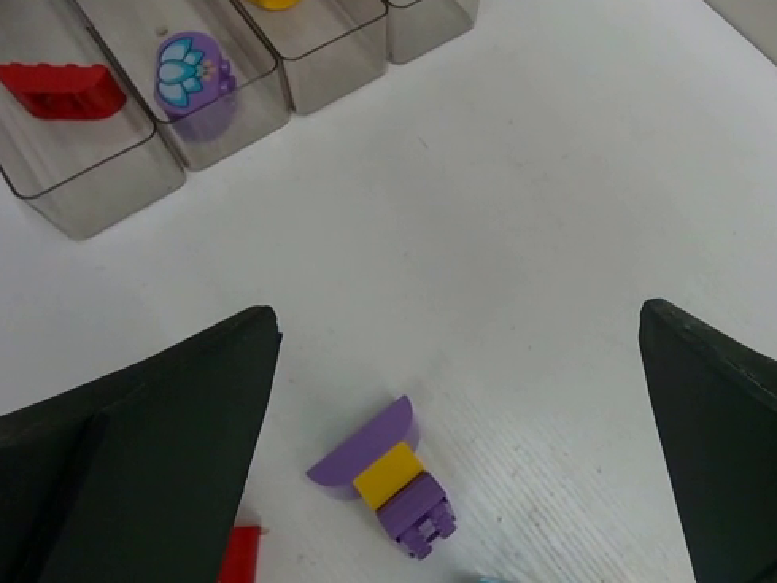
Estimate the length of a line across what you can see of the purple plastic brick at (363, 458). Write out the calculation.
True span ≈ 5.5 cm
Endpoints: (326, 488), (414, 418)
Span in the image = √((414 − 326)² + (488 − 418)²) = 112 px
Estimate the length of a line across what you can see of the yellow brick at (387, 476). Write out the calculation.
True span ≈ 3.1 cm
Endpoints: (363, 496), (413, 455)
Span in the image = √((413 − 363)² + (496 − 455)²) = 65 px
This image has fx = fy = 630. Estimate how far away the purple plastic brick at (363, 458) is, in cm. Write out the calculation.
Depth = focal length × true span ÷ span in the image = 630 × 5.5 ÷ 112 = 30.9 cm
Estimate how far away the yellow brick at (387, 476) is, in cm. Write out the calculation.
Depth = focal length × true span ÷ span in the image = 630 × 3.1 ÷ 65 = 30.0 cm
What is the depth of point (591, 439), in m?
0.37
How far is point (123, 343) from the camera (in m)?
0.36
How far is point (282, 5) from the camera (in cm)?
45.7
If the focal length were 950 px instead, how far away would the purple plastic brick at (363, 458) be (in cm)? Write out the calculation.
Depth = focal length × true span ÷ span in the image = 950 × 5.5 ÷ 112 = 46.7 cm
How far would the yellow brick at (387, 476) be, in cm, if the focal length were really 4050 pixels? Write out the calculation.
Depth = focal length × true span ÷ span in the image = 4050 × 3.1 ÷ 65 = 193.2 cm
